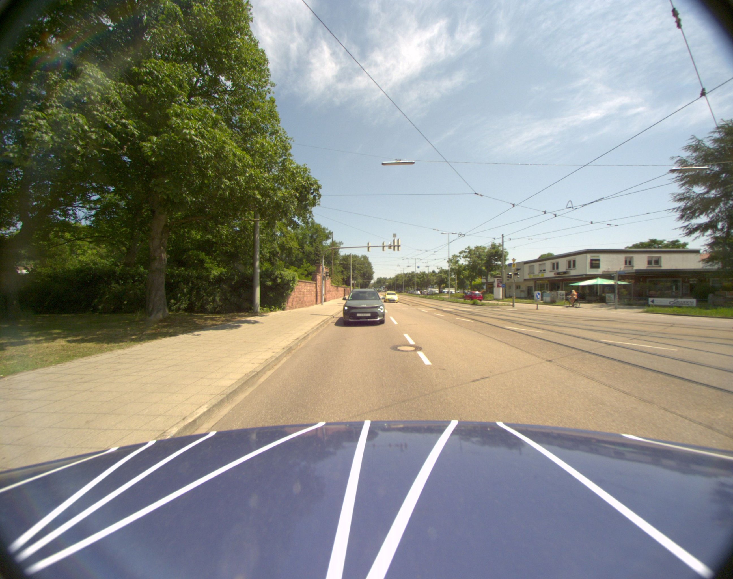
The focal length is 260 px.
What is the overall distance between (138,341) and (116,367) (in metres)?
2.70

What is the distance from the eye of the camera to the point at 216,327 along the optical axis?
32.1 ft

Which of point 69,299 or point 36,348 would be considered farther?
point 69,299

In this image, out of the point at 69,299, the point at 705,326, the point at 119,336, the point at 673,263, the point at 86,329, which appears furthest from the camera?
the point at 673,263

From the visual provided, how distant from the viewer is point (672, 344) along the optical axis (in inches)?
304

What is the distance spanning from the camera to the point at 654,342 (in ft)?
26.2

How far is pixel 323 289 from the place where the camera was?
2367cm

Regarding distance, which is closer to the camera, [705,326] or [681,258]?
[705,326]

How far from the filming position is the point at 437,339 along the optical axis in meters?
8.02

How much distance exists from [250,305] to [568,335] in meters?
15.3

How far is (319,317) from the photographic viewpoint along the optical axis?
46.5ft

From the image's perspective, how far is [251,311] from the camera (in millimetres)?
14522

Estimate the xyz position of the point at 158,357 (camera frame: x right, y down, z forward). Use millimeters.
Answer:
(-4646, 1442, 5708)

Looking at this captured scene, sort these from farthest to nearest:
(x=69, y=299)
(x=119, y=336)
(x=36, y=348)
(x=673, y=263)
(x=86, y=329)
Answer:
(x=673, y=263), (x=69, y=299), (x=86, y=329), (x=119, y=336), (x=36, y=348)

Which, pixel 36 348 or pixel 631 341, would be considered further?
pixel 631 341

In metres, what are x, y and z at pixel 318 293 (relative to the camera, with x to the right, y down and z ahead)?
(-4.69, 0.11, 24.42)

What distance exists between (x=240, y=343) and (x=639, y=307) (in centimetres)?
3243

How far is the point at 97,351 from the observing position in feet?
20.1

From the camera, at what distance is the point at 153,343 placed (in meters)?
6.95

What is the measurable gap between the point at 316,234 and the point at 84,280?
2252 inches

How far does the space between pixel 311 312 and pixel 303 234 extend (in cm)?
5296

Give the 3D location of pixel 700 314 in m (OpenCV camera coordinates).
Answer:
(22.96, 1.51, 17.77)

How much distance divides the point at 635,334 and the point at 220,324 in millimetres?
16047
